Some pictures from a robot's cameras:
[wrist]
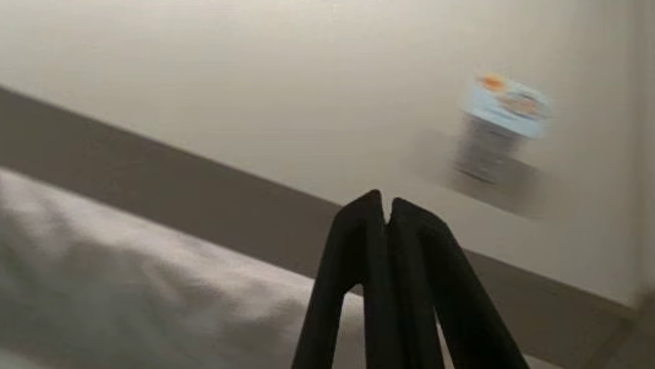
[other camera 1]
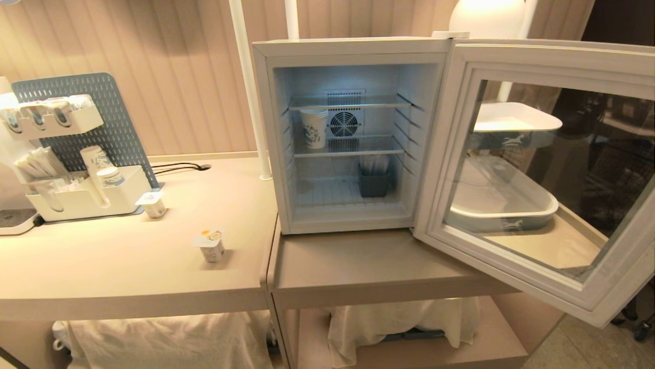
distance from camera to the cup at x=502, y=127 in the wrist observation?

The camera is 60.6 centimetres from the cup at x=502, y=127 in the wrist observation.

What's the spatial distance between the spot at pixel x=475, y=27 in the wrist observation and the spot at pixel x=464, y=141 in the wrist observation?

The distance is about 21.1 centimetres.

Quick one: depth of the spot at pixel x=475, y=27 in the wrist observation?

About 80.7 centimetres from the camera.

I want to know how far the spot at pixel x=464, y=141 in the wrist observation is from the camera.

Roughly 63.8 centimetres.

